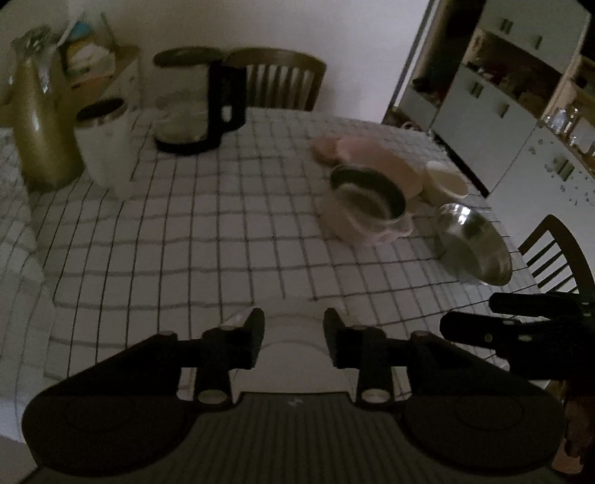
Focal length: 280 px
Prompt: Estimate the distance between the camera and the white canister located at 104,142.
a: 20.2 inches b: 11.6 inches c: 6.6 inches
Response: b

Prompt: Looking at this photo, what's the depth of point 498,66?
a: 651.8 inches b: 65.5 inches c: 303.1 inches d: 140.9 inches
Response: b

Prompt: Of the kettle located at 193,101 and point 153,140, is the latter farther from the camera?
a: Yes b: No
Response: a

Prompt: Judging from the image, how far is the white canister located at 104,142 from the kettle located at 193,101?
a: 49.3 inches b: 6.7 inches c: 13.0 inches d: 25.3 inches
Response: b

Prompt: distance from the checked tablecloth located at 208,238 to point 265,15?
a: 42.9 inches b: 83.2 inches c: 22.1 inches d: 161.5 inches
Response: a

